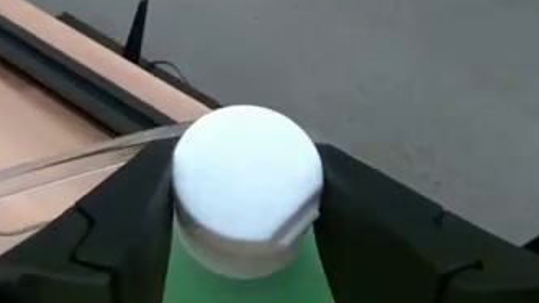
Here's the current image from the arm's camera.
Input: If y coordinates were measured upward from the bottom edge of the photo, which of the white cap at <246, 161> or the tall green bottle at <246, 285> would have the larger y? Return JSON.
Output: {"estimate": "the white cap"}
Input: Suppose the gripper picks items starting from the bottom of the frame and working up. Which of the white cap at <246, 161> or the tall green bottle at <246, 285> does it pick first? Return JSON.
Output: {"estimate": "the tall green bottle"}
